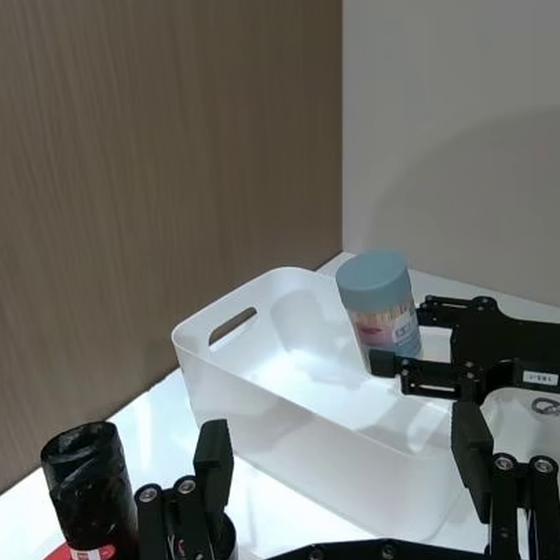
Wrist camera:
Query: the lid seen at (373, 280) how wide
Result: 4.7 centimeters
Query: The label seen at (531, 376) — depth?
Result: 34.8 centimeters
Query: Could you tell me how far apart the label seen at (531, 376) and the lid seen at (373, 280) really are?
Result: 11.9 centimeters
